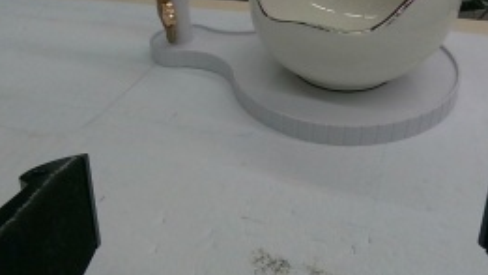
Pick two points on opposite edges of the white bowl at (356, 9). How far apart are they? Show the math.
True span ≈ 12.2 cm
Edges: (251, 9), (457, 9)
Span in pixels = 457 - 251 = 206 px
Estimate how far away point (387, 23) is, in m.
0.219
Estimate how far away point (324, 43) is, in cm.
23.3
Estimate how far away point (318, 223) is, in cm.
21.3
